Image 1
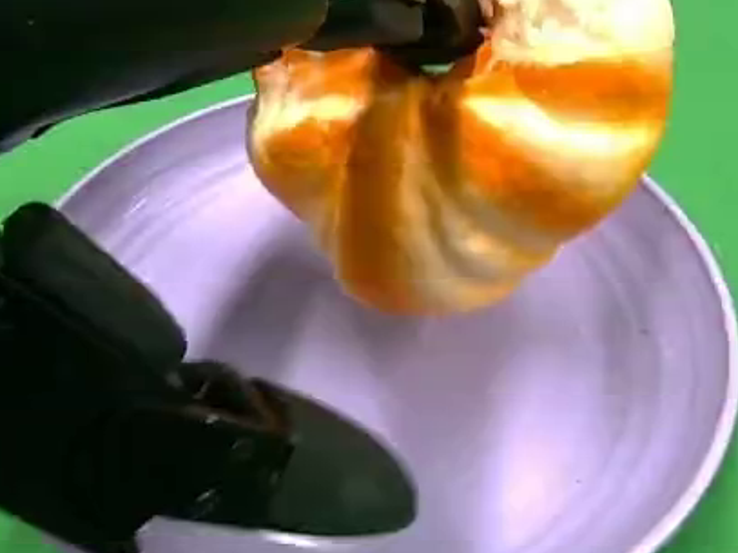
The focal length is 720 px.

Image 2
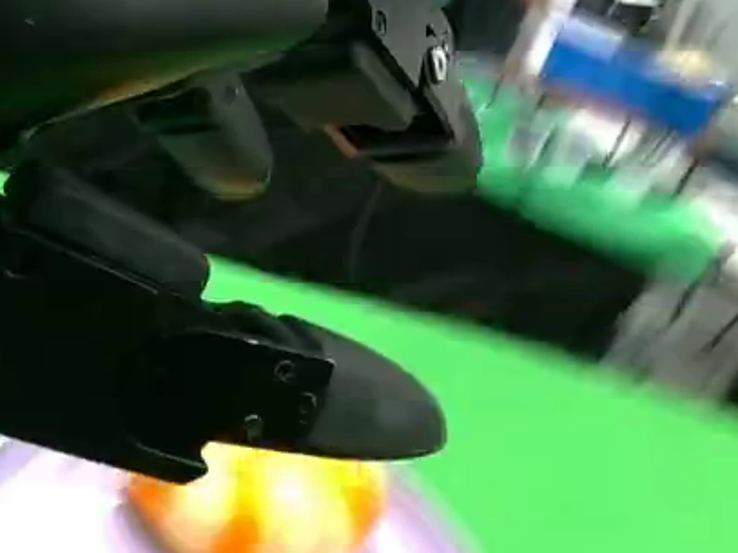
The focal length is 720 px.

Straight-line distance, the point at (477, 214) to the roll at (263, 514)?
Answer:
The segment joining the point at (477, 214) and the roll at (263, 514) has a length of 27.1 in.
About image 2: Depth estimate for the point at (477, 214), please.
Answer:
The point at (477, 214) lies at roughly 35.4 in from the camera.
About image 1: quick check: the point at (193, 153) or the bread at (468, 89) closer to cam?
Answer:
Checking the point at (193, 153) against the bread at (468, 89), the one with less depth is the bread at (468, 89).
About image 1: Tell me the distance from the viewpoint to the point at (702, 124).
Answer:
Along the camera's viewing axis, the point at (702, 124) is 11.1 in out.
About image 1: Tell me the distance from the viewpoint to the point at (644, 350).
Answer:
Along the camera's viewing axis, the point at (644, 350) is 7.8 in out.
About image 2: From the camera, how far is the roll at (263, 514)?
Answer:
The camera sees the roll at (263, 514) at a depth of 10.0 in.
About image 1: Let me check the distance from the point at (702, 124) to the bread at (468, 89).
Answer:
The straight-line distance between the point at (702, 124) and the bread at (468, 89) is 7.0 in.
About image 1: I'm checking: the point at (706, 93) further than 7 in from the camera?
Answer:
Yes
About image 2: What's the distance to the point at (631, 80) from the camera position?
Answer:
The distance between the lens and the point at (631, 80) is 36.9 in.
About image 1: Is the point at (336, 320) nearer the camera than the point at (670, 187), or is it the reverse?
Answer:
Of the point at (336, 320) and the point at (670, 187), nearest the camera position is the point at (336, 320).
